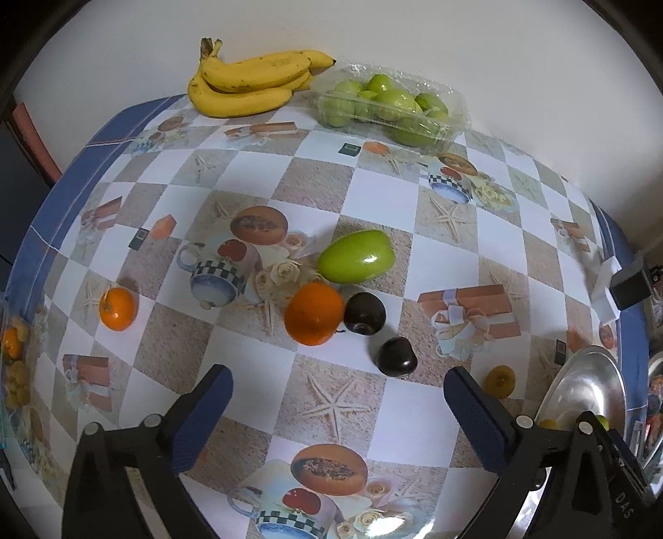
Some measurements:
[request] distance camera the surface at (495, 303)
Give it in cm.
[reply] 19.2 cm.
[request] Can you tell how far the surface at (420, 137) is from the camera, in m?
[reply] 0.241 m.
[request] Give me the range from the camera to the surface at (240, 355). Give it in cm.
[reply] 16.9 cm.
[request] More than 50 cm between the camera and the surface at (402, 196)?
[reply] No.
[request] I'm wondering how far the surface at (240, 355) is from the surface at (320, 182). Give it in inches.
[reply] 6.6 in.
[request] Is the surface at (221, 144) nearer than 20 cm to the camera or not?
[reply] No.
